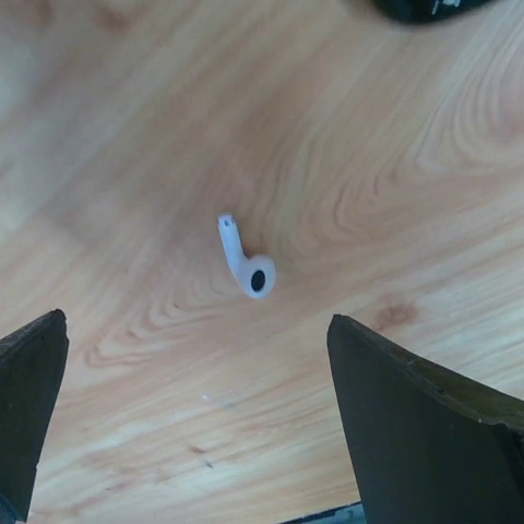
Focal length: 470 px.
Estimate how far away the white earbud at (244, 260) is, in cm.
17.9
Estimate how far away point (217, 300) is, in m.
0.186
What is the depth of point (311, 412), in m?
0.222
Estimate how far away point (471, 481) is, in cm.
7.3
